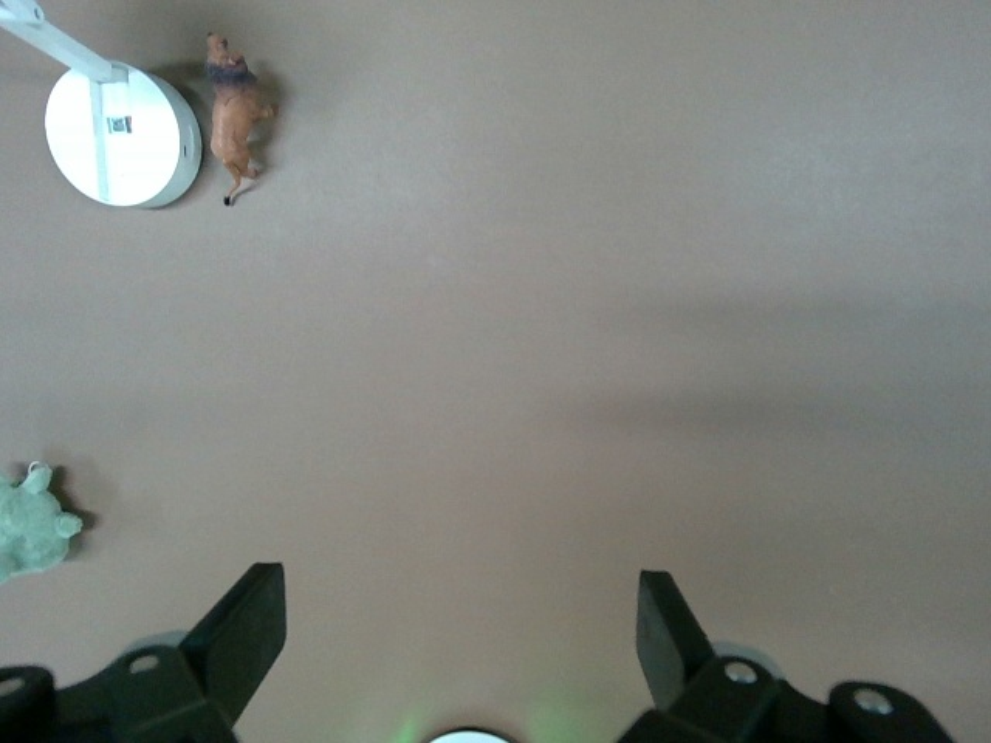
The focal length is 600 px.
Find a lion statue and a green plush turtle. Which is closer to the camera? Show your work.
Lion statue: pixel (237, 116), depth ≈ 48.5 cm
Green plush turtle: pixel (31, 522), depth ≈ 59.6 cm
Depths: 48.5 < 59.6
Answer: lion statue
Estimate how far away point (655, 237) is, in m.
0.539
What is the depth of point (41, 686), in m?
0.100
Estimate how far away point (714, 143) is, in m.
0.518
